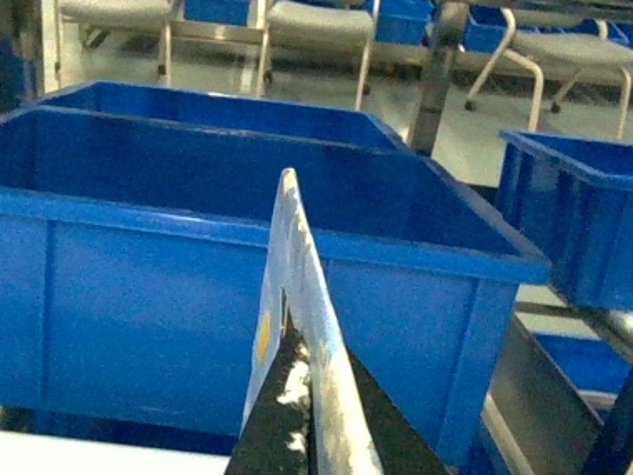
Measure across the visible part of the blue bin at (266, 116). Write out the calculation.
Actual size ≈ 47.6 cm
Edges: (64, 90), (396, 133)
Size in the image = √((396 - 64)² + (133 - 90)²) = 335 px
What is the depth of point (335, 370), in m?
0.08
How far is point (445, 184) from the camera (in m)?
0.65
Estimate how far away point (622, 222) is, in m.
0.80
